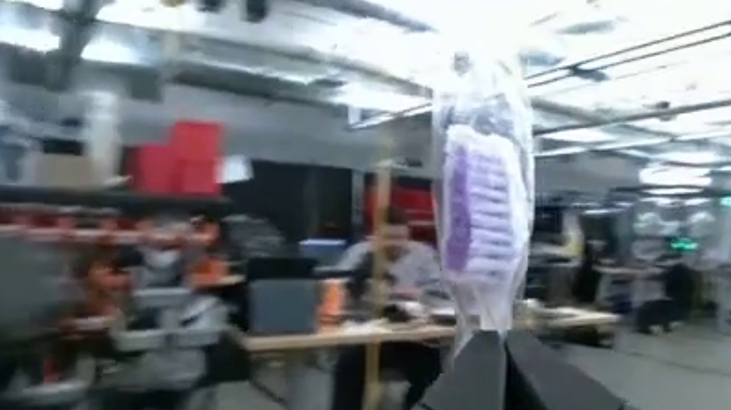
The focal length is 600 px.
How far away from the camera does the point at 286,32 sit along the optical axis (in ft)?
15.649

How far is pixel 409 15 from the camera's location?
435.4 centimetres

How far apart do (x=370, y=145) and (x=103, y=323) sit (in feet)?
12.062

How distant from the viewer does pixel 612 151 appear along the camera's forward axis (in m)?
5.209

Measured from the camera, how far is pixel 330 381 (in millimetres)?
2521

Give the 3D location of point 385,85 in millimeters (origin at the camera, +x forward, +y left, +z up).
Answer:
(5268, -196, 1037)

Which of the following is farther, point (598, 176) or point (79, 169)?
point (598, 176)

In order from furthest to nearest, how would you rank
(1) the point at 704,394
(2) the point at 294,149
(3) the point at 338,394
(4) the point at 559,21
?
1. (2) the point at 294,149
2. (4) the point at 559,21
3. (1) the point at 704,394
4. (3) the point at 338,394

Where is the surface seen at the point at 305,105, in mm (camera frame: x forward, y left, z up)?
(5168, 485, 830)

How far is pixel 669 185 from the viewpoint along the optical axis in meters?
5.105

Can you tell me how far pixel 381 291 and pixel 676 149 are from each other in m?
3.895

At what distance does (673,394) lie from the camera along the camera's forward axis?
12.084 ft

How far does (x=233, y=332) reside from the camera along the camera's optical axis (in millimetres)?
1991

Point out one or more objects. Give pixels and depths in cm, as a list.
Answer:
- purple-bristled toothbrush (479, 211): 10.7 cm

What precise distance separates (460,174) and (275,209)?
4793mm

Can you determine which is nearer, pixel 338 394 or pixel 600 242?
pixel 338 394

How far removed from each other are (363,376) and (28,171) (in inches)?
54.09

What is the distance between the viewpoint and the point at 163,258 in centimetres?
192.8
